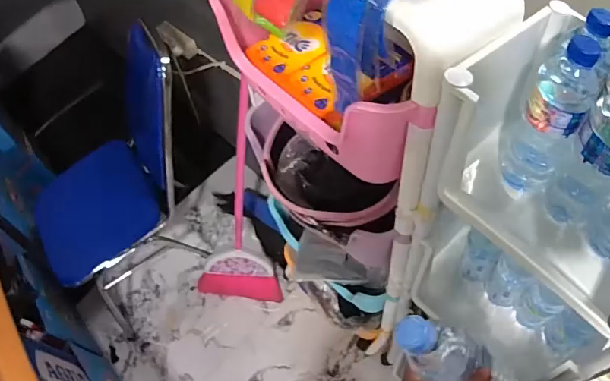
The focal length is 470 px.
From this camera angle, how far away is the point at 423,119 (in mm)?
477

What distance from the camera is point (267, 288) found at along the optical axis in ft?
5.367

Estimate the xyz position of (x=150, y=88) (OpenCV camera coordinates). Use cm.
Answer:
(-40.6, -27.0, 114.9)

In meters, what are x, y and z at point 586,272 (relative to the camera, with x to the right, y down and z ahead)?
(0.323, 0.089, 0.466)

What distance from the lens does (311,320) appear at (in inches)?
60.84

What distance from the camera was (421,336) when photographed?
1.220 feet

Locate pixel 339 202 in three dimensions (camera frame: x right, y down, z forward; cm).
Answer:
(6.2, 2.1, 85.1)

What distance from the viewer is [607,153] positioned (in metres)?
0.383

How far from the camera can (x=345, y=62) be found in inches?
18.95

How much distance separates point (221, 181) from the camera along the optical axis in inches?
77.55

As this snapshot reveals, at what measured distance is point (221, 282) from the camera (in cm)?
161.4

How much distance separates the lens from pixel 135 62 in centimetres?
120.4
